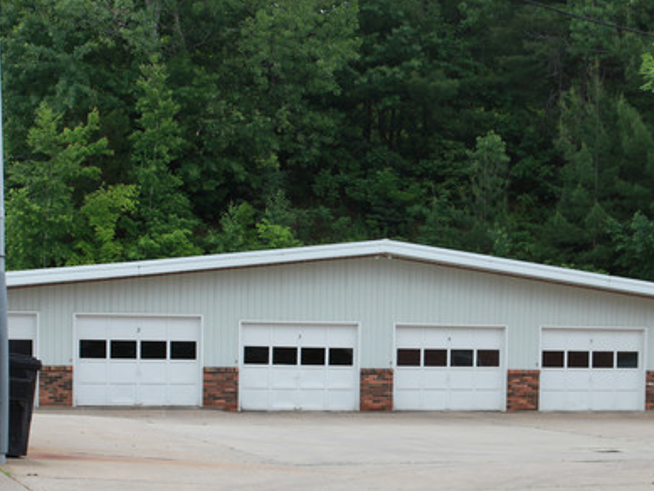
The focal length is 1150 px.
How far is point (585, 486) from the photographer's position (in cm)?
1341

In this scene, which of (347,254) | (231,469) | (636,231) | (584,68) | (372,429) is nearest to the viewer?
(231,469)

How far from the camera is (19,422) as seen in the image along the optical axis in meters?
13.6

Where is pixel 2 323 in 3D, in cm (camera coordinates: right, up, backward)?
(-359, -87, -1292)

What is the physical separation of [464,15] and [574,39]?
24.8ft

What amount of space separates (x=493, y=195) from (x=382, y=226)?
7799 millimetres

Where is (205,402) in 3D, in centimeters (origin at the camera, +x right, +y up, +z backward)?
(-280, -365, -2674)

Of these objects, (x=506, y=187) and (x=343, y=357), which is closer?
(x=343, y=357)

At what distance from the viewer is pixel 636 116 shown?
4295 centimetres

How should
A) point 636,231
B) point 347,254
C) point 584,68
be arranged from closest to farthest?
point 347,254
point 636,231
point 584,68

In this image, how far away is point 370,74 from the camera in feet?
172

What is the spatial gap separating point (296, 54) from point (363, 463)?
111ft

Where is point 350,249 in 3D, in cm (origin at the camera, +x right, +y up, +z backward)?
(55, -10, -2681)

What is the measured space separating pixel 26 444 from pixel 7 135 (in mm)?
32452

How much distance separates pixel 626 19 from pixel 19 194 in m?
25.9

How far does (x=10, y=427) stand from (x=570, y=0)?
41.7m

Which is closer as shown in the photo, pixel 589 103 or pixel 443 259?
pixel 443 259

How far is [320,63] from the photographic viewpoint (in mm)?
47457

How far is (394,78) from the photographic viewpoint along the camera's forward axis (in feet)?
171

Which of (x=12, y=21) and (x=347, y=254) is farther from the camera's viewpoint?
(x=12, y=21)

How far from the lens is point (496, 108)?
5576cm

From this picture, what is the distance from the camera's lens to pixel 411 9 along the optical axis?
54723mm

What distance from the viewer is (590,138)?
44863 mm
